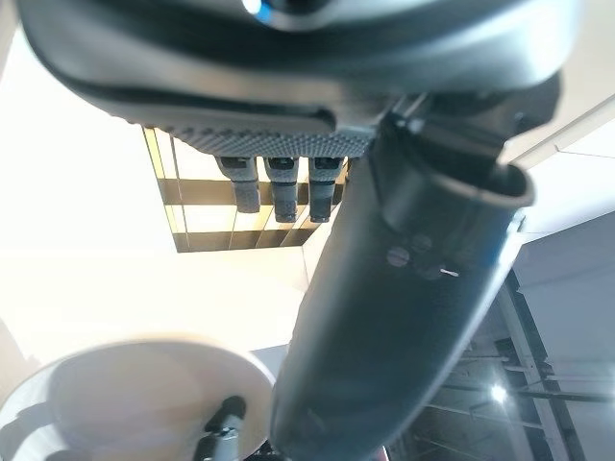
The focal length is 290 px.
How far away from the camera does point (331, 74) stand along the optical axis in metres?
0.045

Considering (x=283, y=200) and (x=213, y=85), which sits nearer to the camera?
(x=213, y=85)

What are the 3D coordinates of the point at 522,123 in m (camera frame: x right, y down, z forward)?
(0.035, -0.021, 0.052)

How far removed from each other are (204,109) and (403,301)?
0.053 meters

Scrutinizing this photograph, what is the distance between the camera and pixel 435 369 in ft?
0.222

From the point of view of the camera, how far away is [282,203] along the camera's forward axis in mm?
156

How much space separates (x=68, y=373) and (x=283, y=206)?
0.818 feet

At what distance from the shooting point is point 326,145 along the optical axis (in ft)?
0.235

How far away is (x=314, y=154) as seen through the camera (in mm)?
79

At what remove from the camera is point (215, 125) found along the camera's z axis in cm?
5.8

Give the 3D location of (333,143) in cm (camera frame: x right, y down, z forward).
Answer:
(0.3, -2.3, 7.0)

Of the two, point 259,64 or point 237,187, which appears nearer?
point 259,64

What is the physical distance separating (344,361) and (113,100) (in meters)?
0.070

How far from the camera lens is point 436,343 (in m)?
0.065

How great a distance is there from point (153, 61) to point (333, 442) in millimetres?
92

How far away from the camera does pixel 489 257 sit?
0.057 meters
